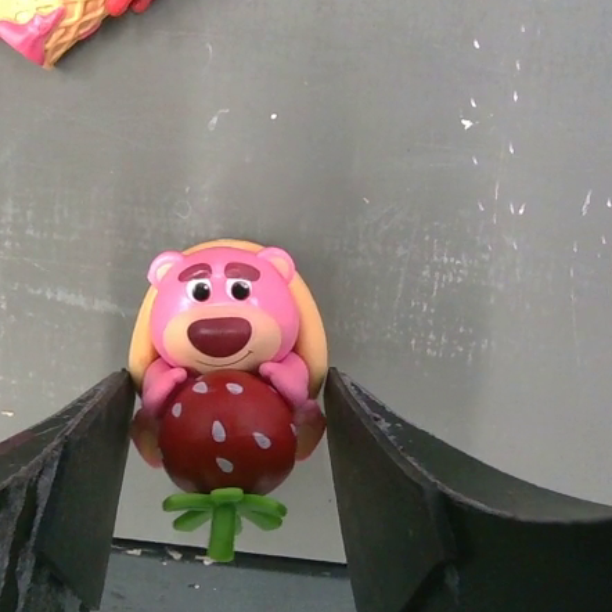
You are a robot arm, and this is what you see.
Question: Would a 1 cm slot accommodate the red strawberry near (226, 436) widthwise?
Answer: No

Question: What's the range from the camera to the red strawberry near (226, 436), in centimetres? Number only.
Answer: 11.7

